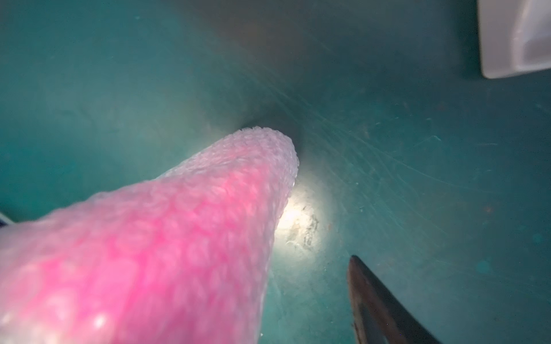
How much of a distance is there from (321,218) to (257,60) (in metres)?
0.16

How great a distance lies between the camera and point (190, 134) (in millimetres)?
210

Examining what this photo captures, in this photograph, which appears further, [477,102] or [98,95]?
[98,95]

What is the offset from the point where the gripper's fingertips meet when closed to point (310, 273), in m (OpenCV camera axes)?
(0.040, 0.063, 0.122)

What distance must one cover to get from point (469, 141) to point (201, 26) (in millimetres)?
254

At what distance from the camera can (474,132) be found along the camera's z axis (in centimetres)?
15.6

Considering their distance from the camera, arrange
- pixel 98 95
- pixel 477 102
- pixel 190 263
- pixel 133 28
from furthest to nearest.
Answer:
1. pixel 98 95
2. pixel 133 28
3. pixel 477 102
4. pixel 190 263

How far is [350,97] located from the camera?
0.558 ft

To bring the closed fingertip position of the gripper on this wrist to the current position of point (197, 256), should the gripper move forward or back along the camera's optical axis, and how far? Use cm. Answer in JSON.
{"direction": "back", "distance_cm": 3.2}

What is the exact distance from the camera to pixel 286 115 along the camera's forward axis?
18.6 centimetres

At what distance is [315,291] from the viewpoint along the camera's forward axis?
0.22 m

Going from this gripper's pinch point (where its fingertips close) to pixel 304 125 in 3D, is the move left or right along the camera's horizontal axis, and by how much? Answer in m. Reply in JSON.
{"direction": "right", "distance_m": 0.028}

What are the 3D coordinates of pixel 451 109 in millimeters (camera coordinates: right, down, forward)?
(143, -42, 156)

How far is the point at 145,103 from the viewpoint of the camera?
0.700ft

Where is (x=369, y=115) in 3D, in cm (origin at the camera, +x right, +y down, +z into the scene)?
(8.4, -4.1, 17.0)

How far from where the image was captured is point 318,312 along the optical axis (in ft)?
0.75

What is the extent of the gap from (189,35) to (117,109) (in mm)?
120

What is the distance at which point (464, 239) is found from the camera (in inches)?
6.90

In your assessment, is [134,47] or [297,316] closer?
[134,47]

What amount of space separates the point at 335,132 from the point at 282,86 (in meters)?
0.06

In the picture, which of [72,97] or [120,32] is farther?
[72,97]

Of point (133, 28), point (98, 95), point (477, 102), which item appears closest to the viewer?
point (477, 102)

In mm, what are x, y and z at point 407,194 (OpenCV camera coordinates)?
(122, 25, 177)

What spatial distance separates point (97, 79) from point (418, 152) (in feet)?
1.13

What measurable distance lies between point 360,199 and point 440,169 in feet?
0.23

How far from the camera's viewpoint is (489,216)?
16.7 centimetres

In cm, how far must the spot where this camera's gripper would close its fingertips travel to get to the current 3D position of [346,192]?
12.0
